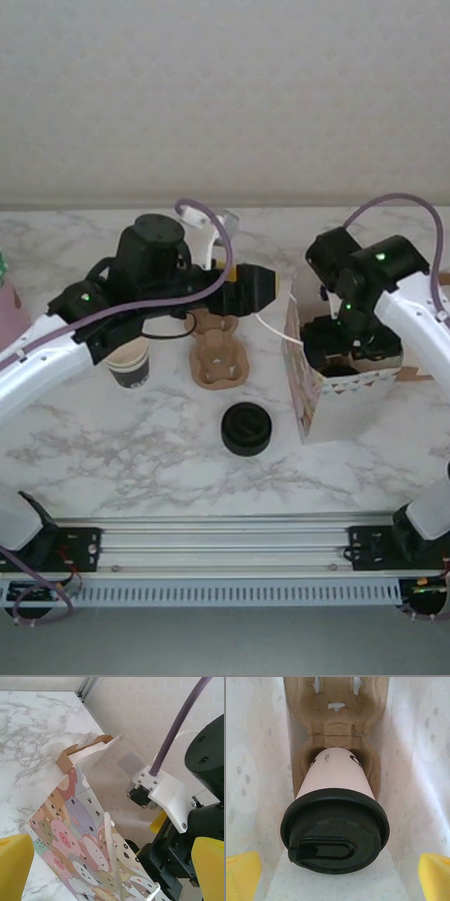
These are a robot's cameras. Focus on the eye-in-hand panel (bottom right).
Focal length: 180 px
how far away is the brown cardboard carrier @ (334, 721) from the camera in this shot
approximately 21.9 centimeters
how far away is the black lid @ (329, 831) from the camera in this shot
approximately 13.0 centimeters
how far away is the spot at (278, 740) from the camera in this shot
approximately 17.6 centimeters
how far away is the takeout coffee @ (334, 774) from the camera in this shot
approximately 15.9 centimeters
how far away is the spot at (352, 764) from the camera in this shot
approximately 18.7 centimeters
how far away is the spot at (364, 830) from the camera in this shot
approximately 13.0 centimeters
